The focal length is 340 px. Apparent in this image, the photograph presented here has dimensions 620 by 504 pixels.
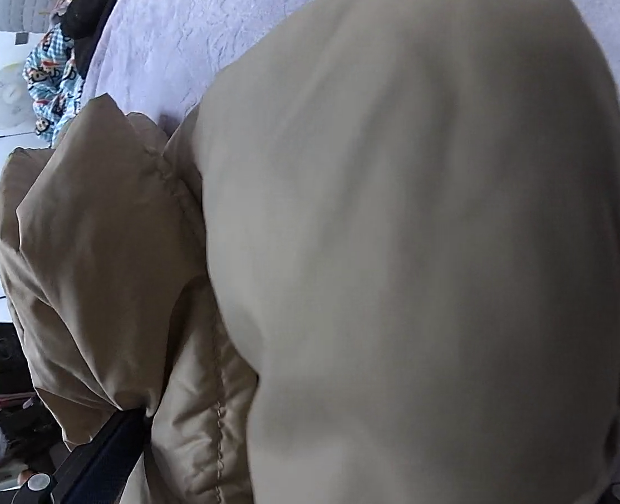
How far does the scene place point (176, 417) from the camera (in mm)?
93

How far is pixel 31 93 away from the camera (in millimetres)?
625

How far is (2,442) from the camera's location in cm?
12.4

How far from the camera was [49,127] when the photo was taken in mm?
682

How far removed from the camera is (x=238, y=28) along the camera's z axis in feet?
0.509

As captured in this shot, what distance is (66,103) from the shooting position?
63.4 centimetres
